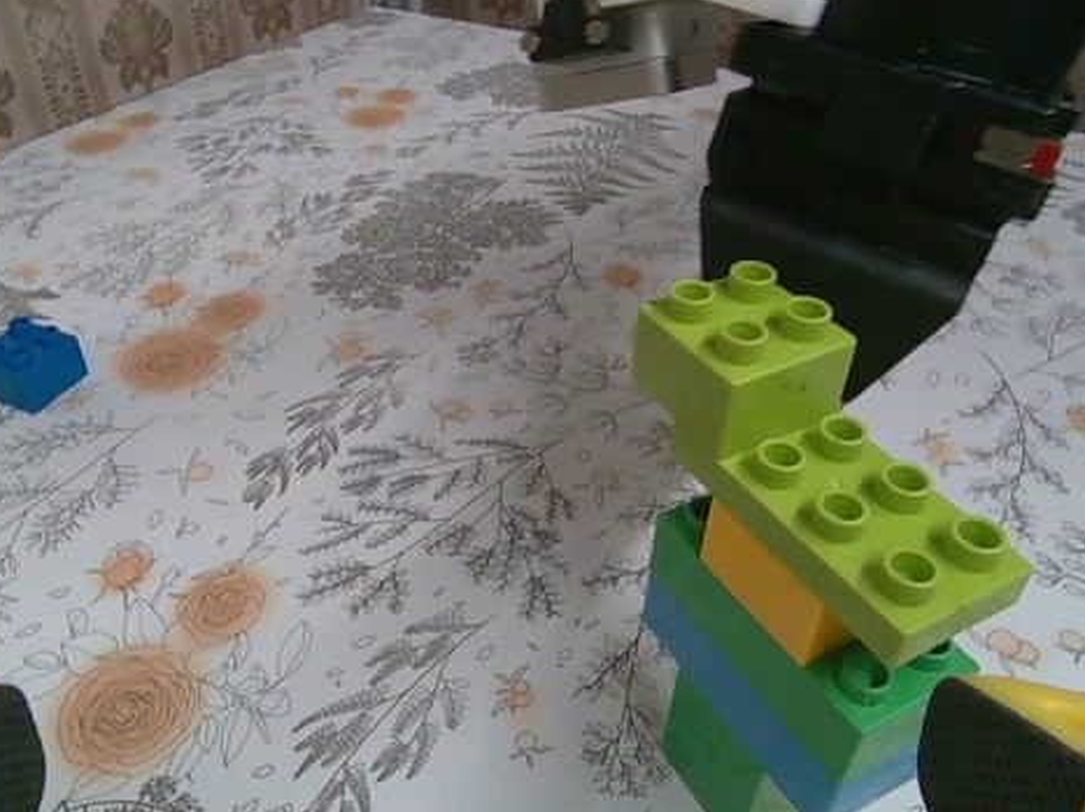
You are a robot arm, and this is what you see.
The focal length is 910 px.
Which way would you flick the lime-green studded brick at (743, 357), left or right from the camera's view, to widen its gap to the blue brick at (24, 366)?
Right.
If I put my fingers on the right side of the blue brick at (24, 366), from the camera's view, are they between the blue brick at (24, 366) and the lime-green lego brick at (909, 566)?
Yes.
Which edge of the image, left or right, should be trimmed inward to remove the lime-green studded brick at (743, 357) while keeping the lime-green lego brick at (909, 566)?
Left.
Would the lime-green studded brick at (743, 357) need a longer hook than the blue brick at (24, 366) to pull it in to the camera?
No.
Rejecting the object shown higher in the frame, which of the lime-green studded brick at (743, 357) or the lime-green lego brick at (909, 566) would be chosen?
The lime-green lego brick.
